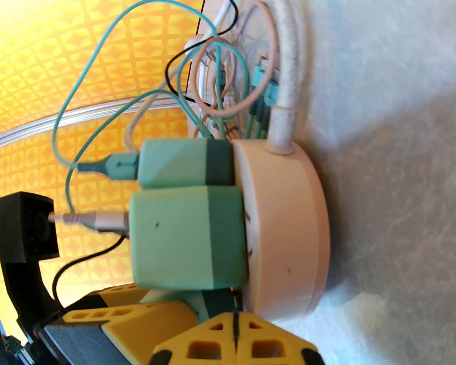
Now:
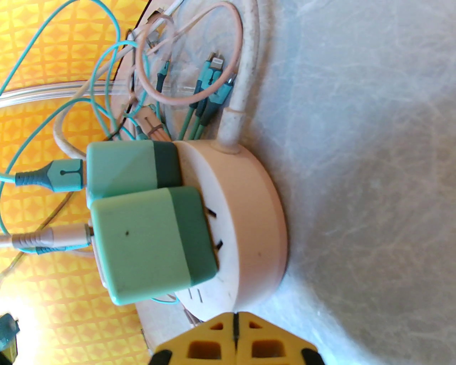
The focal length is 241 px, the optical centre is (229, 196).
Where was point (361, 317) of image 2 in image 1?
[407, 325]
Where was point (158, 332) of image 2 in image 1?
hidden
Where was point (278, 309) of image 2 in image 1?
[330, 312]
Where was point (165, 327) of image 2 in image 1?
hidden
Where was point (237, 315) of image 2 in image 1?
on the gripper
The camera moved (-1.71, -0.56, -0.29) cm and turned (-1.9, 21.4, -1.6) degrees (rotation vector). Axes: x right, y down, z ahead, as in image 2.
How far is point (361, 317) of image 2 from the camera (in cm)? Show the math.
Match in image 1: (407, 325)
Lens distortion: too large to triangulate
Estimated depth ~ 7.2 cm
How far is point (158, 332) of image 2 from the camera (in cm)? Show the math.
Match in image 1: hidden, so can't triangulate
Estimated depth ~ 37.5 cm
